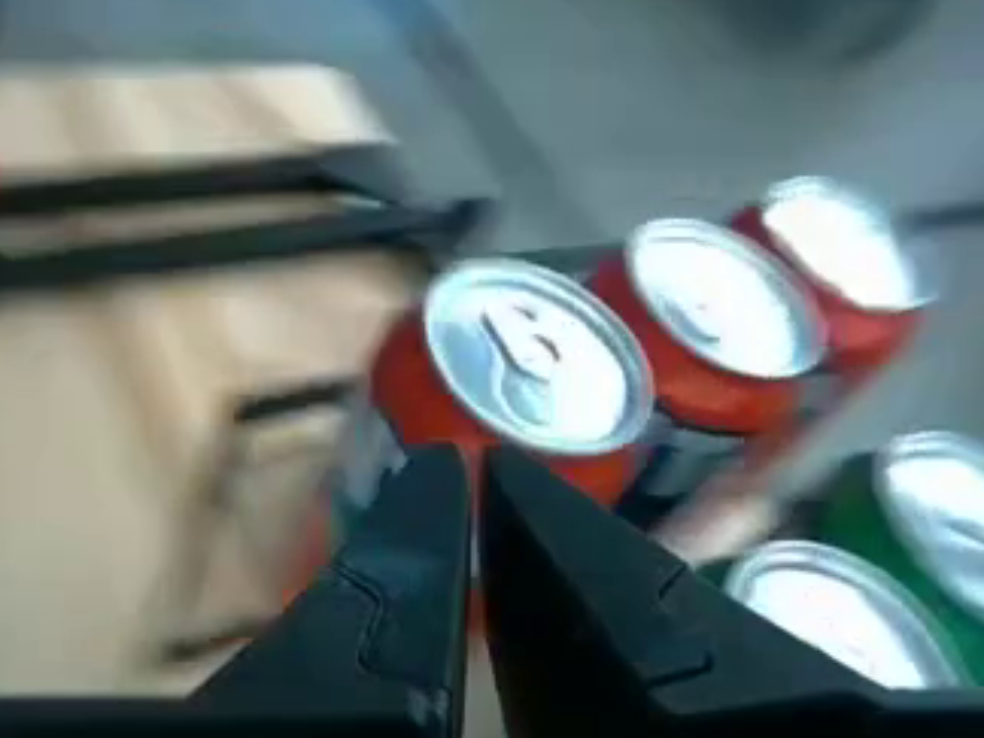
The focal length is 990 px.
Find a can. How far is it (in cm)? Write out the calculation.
Location: (718, 314)
Endpoints: (692, 220), (729, 461)
Apparent size = sqrt((729 - 692)^2 + (461 - 220)^2) = 244 px
Actual size ≈ 6.5 cm
Depth = focal length * actual size / apparent size = 990 * 6.5 / 244 = 26.4 cm
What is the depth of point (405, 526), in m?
0.082
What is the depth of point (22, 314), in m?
0.499
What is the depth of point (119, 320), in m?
0.518
